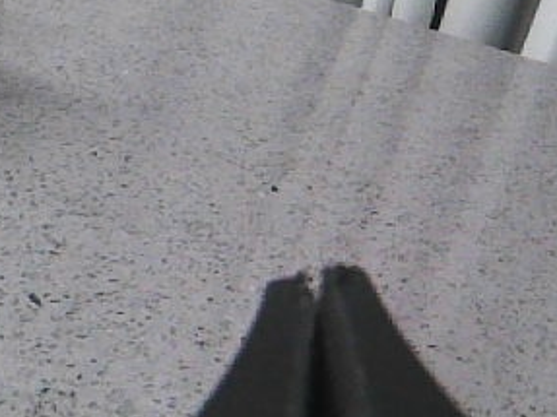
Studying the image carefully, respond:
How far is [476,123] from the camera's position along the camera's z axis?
504mm

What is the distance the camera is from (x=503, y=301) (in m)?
0.371

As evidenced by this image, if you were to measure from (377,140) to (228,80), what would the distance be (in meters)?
0.083

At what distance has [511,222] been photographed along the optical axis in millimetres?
424

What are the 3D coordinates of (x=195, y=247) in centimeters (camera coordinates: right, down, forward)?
(-3.0, 1.4, 35.5)

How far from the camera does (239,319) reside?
0.327 metres

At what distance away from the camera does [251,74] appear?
0.493 meters

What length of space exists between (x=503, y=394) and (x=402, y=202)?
0.112 m

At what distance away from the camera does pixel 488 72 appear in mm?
568

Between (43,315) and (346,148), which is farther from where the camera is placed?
(346,148)

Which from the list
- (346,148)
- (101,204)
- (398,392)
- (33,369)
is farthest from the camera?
(346,148)

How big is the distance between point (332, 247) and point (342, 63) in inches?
7.27

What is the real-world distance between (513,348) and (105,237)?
151 mm

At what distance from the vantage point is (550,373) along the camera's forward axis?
34.1cm

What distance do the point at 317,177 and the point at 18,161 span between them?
0.412 ft

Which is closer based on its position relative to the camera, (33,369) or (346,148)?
(33,369)

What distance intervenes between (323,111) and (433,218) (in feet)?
0.308

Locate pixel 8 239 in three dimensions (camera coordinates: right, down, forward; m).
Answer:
(-0.092, 0.010, 0.334)

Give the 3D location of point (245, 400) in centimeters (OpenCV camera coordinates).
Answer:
(-0.3, 1.7, 8.6)

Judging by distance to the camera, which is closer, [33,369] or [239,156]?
[33,369]

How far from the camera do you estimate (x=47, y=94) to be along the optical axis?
16.75 inches

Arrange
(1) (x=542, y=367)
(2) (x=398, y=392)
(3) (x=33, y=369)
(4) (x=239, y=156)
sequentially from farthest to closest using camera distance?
(4) (x=239, y=156)
(1) (x=542, y=367)
(3) (x=33, y=369)
(2) (x=398, y=392)

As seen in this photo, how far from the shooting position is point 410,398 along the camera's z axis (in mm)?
85
